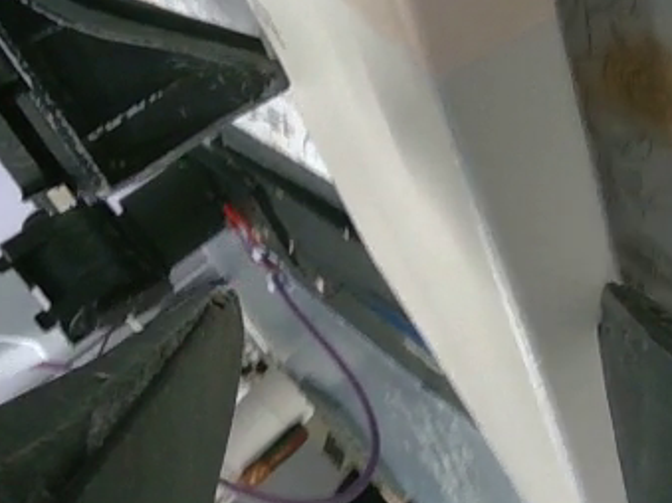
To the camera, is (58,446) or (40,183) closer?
(58,446)

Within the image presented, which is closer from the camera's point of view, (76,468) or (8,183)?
(76,468)

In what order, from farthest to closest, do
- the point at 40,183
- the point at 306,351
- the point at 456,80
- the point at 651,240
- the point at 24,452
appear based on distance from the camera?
the point at 306,351, the point at 40,183, the point at 651,240, the point at 456,80, the point at 24,452

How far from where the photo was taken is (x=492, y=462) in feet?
1.669

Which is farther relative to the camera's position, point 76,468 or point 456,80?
point 456,80

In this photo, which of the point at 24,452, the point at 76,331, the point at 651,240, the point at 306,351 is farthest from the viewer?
the point at 306,351

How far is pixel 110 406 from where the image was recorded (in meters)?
0.095

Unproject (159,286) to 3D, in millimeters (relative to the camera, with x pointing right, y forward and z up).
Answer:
(-120, 611, -23)

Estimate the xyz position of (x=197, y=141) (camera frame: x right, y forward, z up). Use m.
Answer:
(-0.052, 0.332, 0.042)

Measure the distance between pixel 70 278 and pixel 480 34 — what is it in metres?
0.499

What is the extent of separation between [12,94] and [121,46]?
0.131ft

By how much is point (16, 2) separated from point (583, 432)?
0.225 meters

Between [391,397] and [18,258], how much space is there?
272 mm

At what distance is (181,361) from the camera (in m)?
0.117

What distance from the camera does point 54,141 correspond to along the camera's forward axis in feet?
1.001

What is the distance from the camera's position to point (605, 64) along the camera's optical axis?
0.185m

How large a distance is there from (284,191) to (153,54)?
0.201m

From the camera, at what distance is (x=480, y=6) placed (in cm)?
10.9

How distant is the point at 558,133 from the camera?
0.418 ft

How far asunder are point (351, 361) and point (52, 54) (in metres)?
0.412

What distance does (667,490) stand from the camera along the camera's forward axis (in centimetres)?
10.5

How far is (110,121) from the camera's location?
0.315 metres

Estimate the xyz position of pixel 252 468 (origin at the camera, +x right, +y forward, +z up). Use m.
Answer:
(-0.096, 1.059, -0.257)
